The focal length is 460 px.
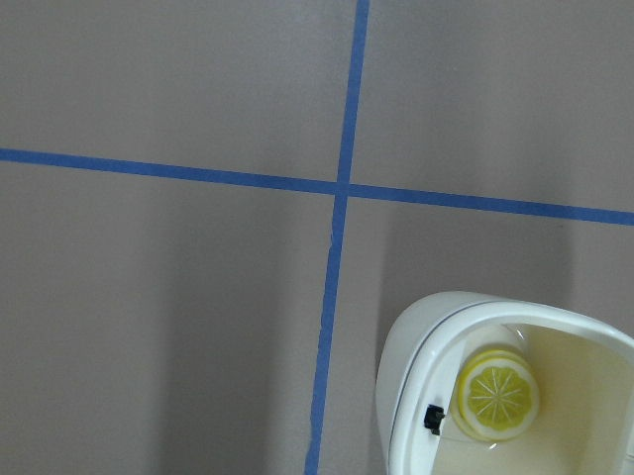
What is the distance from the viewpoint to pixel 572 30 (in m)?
0.361

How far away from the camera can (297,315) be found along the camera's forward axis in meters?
0.358

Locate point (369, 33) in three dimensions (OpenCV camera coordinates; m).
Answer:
(0.040, -0.162, 0.365)

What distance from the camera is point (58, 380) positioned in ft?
1.183

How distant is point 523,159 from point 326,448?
0.892 feet

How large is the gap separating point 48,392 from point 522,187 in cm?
40.6

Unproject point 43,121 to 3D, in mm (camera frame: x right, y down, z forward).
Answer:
(-222, -93, 369)

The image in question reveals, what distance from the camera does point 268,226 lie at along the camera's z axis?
36.1 cm

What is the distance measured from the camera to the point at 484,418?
0.335 metres

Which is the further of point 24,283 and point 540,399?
point 24,283

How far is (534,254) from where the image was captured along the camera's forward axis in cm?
35.5

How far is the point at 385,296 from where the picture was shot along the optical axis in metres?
0.356

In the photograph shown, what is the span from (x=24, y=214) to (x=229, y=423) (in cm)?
23.3

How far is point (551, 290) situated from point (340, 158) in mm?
193

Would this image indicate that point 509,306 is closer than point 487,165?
Yes

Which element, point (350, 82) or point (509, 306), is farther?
point (350, 82)

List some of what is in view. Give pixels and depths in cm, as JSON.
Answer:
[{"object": "lemon", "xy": [498, 394], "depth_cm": 33.6}]

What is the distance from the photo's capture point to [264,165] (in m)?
0.363
